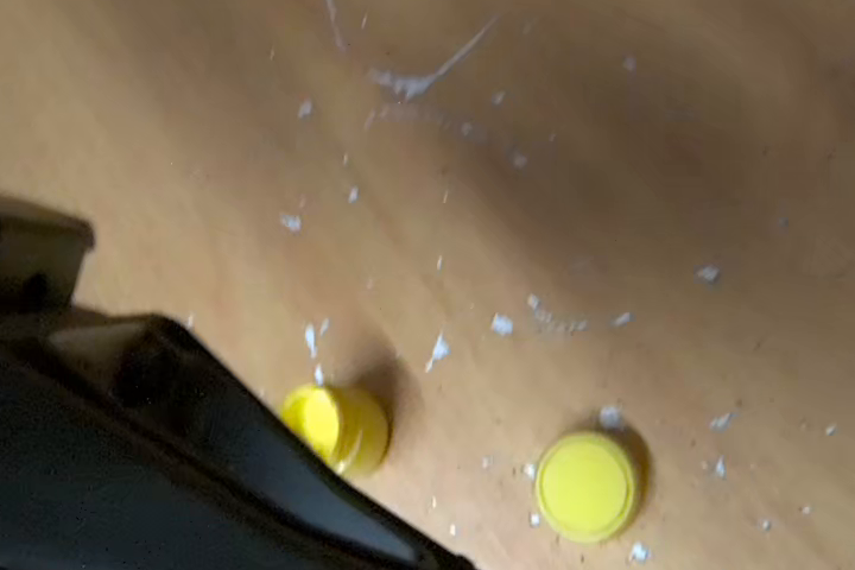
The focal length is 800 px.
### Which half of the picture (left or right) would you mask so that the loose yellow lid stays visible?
Left

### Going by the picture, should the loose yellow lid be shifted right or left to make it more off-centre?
Right

